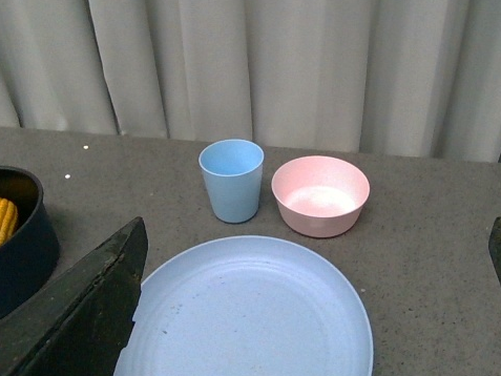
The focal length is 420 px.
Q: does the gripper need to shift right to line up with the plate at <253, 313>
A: No.
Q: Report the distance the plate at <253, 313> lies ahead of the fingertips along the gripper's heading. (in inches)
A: 7.2 inches.
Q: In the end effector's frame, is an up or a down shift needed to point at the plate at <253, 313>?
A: Down.
